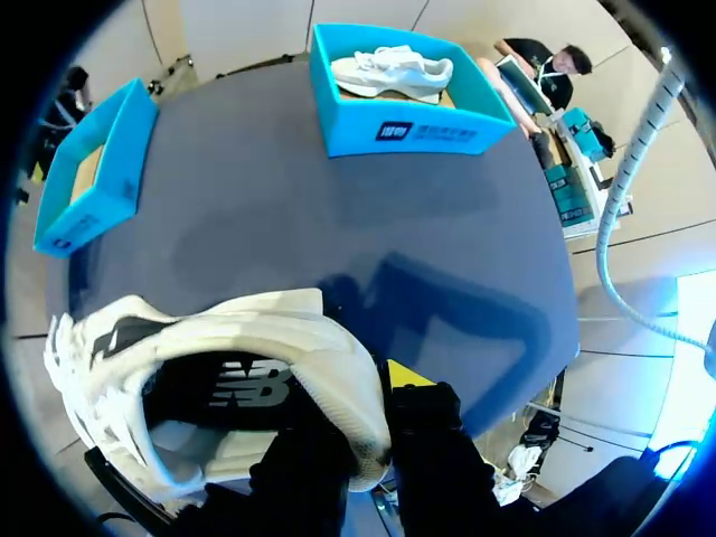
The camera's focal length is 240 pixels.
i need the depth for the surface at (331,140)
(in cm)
33.2 centimeters
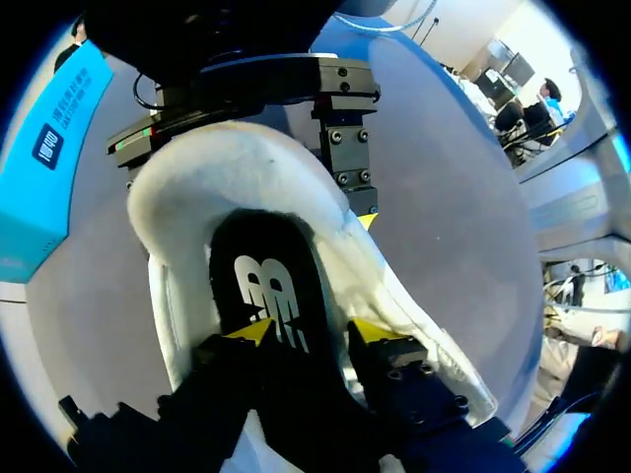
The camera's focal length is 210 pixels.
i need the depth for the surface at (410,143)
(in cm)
17.9 centimeters
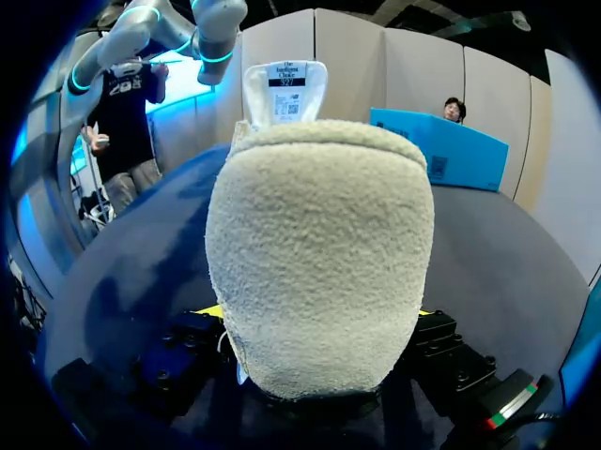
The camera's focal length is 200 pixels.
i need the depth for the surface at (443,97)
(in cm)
121.0 centimeters
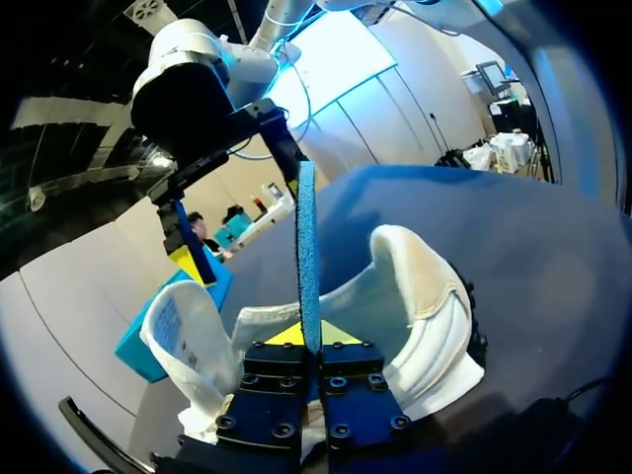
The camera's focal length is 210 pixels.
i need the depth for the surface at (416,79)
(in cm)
155.4 centimeters
